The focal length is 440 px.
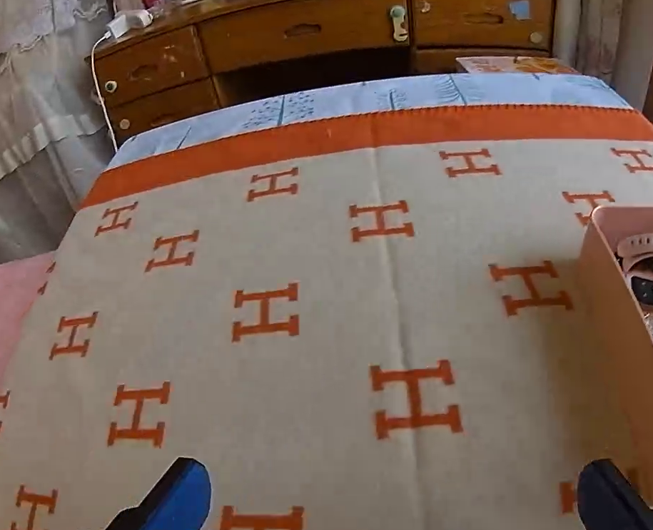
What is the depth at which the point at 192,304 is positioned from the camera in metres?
0.307

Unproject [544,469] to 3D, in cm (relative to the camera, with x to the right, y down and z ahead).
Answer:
(10.6, 9.8, 17.8)

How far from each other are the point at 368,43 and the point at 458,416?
95.8 centimetres

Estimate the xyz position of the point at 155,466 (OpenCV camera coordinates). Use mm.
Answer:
(-103, 112, 223)

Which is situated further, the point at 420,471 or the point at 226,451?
the point at 226,451

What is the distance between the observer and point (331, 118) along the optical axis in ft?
1.528

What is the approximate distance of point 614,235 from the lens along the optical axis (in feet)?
0.812

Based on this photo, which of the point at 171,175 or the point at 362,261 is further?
the point at 171,175

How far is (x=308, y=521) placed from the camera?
0.187 meters

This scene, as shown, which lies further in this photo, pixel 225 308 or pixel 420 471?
pixel 225 308

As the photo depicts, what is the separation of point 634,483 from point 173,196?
440 mm

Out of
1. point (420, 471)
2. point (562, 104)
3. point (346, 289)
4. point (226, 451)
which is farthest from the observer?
point (562, 104)

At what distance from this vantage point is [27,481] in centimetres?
23.0

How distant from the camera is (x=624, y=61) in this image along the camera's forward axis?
77.9 cm

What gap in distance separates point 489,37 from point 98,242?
0.930 metres

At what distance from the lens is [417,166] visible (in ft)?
1.218

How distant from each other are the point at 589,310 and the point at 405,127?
0.265m

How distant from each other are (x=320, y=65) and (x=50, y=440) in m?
1.002

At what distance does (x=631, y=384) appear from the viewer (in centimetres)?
18.4

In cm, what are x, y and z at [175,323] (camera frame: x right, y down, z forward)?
(-10.8, 3.8, 29.8)

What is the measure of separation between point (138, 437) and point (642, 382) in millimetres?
289

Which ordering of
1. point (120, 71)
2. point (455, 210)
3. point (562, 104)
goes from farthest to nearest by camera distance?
point (120, 71) > point (562, 104) > point (455, 210)

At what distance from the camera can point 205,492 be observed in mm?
104
